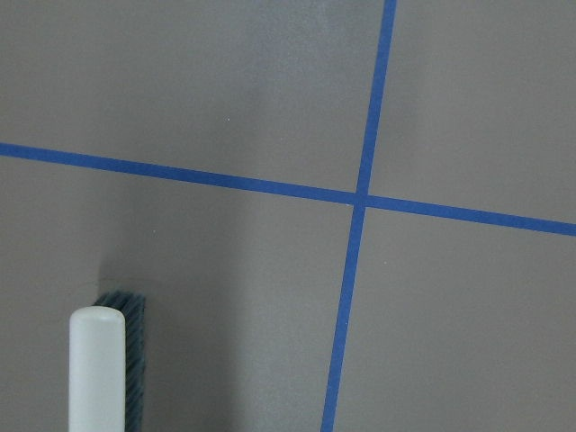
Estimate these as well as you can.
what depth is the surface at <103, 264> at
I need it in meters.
0.340 m
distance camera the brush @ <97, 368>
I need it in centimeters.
28.8 cm
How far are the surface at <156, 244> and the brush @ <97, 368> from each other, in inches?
4.0 in
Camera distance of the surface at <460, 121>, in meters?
0.343 m
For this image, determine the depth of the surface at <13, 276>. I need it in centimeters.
33.8 cm
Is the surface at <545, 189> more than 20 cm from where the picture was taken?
Yes
